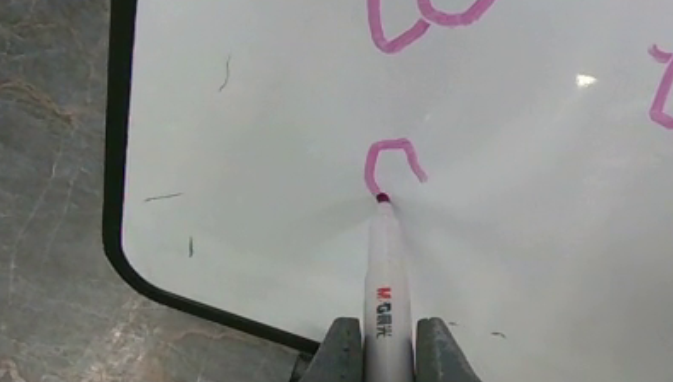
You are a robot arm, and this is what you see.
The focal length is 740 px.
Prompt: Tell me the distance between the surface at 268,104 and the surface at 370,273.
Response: 5.3 centimetres

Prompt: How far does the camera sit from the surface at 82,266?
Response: 25.7 centimetres

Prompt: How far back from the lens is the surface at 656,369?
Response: 20.2 centimetres

